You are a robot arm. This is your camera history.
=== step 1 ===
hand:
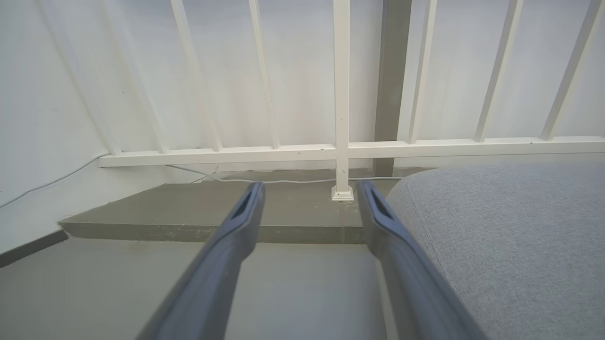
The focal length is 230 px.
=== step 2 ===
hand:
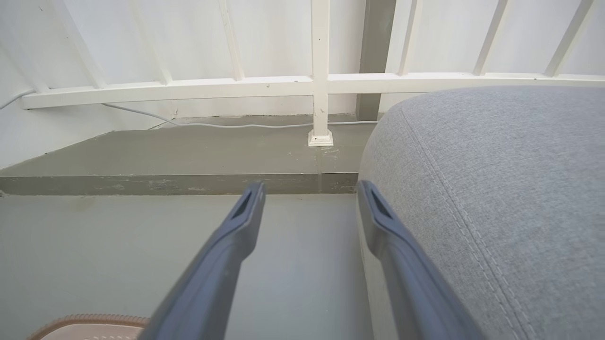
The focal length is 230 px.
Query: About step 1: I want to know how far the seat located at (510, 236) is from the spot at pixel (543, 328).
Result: 0.100 m
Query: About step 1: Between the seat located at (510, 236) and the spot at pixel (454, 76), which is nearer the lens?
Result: The seat located at (510, 236)
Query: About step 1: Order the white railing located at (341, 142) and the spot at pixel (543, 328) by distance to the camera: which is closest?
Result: The spot at pixel (543, 328)
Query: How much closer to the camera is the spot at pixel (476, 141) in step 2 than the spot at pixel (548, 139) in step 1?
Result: 0.400 m
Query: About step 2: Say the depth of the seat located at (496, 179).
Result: 0.170 m
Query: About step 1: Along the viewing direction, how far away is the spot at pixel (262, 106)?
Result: 0.897 m
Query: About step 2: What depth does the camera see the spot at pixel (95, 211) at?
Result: 0.609 m
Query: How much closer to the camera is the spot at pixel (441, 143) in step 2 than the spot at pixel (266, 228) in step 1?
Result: 0.470 m
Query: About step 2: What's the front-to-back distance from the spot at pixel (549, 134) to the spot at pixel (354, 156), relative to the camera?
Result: 0.429 m
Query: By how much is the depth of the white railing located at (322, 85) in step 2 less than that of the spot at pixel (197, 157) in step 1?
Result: 0.181 m
